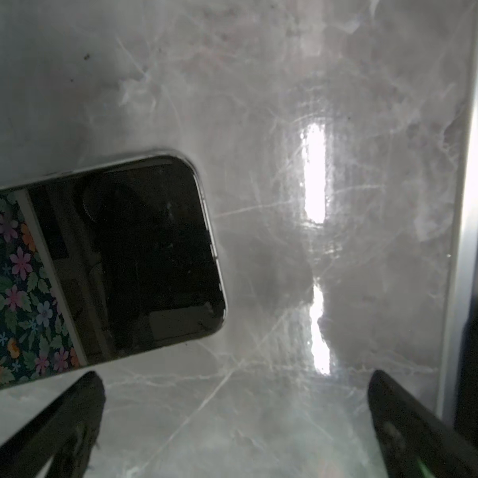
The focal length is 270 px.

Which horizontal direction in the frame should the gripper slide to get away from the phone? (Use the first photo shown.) Right.
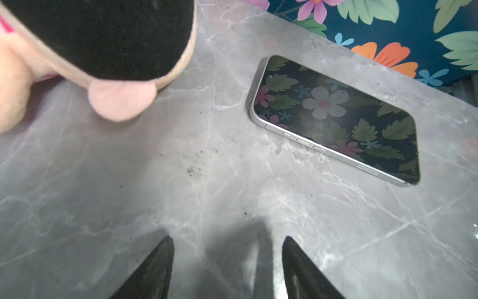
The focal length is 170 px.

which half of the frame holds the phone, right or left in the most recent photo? Right.
